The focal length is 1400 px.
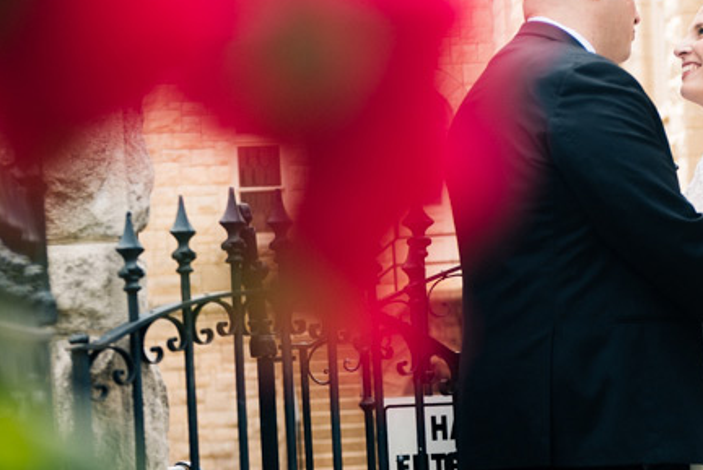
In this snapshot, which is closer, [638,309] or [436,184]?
[436,184]

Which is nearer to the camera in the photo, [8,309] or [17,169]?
[17,169]

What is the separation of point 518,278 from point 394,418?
819 mm

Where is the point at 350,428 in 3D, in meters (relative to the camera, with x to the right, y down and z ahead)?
(0.00, 0.62, 4.42)

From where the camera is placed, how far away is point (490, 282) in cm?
307

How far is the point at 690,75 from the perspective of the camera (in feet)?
11.4

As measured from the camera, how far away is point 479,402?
308 centimetres

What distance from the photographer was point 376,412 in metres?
3.43

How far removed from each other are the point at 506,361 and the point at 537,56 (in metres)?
0.65

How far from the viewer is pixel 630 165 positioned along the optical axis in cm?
288

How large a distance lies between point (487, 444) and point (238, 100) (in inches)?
108

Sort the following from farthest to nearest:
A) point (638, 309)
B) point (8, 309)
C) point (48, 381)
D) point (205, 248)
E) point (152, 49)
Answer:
1. point (638, 309)
2. point (48, 381)
3. point (8, 309)
4. point (205, 248)
5. point (152, 49)

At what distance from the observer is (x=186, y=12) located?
323 millimetres

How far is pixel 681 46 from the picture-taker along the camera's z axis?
341 centimetres

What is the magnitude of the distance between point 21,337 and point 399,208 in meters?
0.66

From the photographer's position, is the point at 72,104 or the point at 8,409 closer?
the point at 72,104

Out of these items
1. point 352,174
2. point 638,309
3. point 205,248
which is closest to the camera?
point 352,174

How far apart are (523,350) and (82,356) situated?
0.94 m

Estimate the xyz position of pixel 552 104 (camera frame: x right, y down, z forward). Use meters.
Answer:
(0.42, -0.27, 2.95)

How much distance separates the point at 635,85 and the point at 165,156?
106 inches

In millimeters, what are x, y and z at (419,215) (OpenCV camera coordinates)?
(21, -6, 428)

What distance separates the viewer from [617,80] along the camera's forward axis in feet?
9.69

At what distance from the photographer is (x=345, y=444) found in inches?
194
